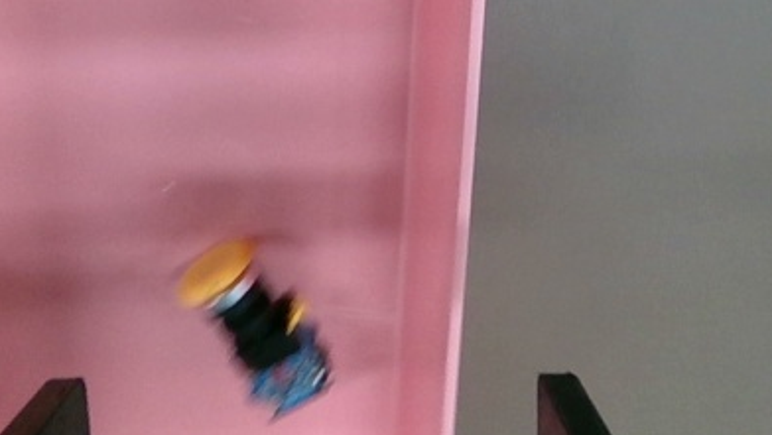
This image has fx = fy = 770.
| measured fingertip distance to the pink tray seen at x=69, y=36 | 22.3 cm |
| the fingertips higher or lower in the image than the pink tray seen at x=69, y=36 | lower |
